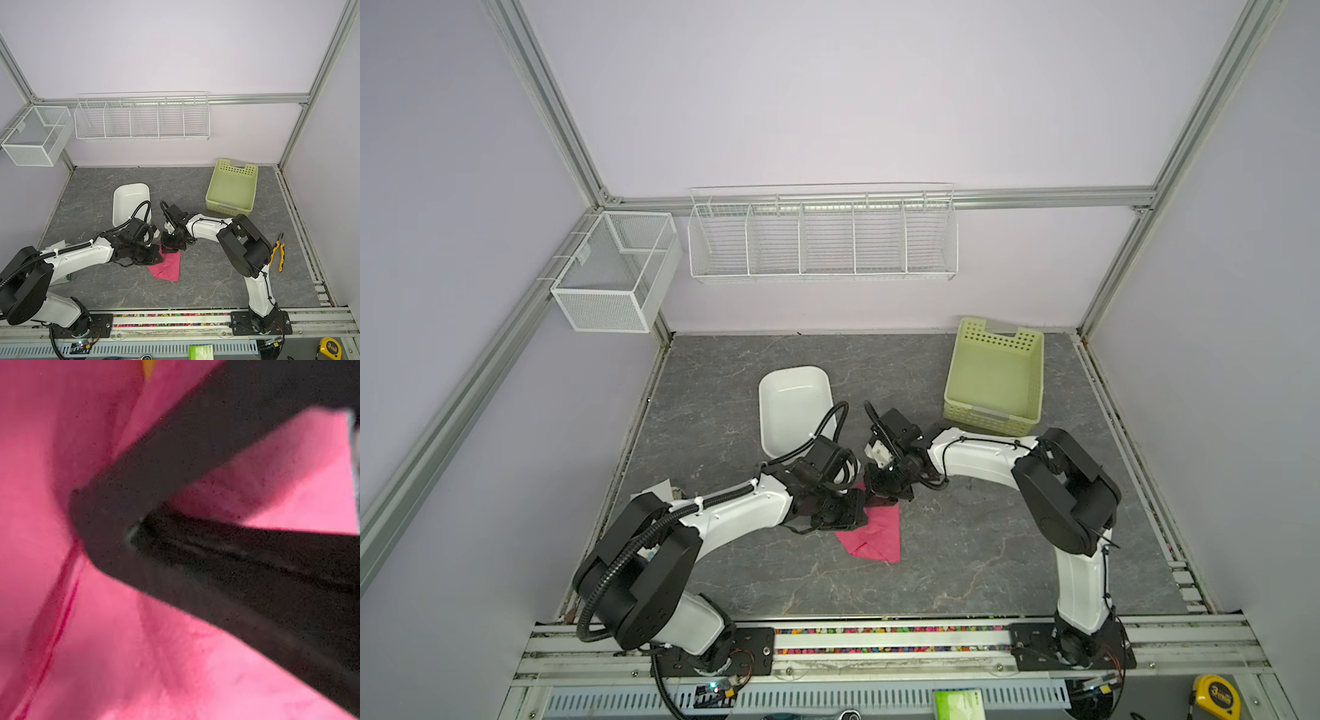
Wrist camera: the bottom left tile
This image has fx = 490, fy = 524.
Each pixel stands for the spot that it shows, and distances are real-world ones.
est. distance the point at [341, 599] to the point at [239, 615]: 1.7 cm
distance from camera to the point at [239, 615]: 8.1 cm
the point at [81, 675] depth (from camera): 11.1 cm
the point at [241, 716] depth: 13.4 cm
